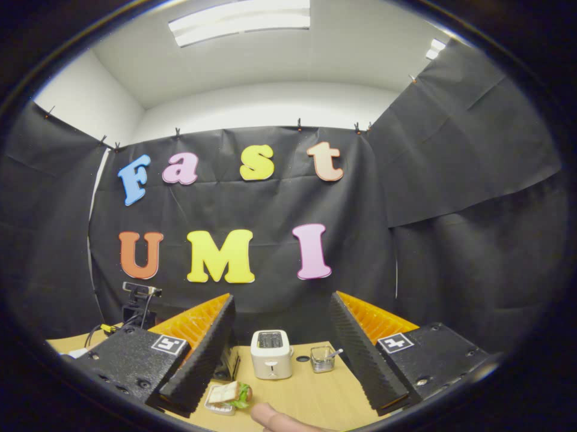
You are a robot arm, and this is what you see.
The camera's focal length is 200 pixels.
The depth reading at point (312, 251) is 0.89m.
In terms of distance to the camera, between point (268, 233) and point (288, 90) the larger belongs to point (288, 90).
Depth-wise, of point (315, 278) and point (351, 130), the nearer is point (315, 278).
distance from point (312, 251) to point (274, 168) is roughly 0.53m
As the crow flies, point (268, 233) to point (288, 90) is 1.61m.
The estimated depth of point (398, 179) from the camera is 0.84m.
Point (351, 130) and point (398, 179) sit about 0.52m from each other.
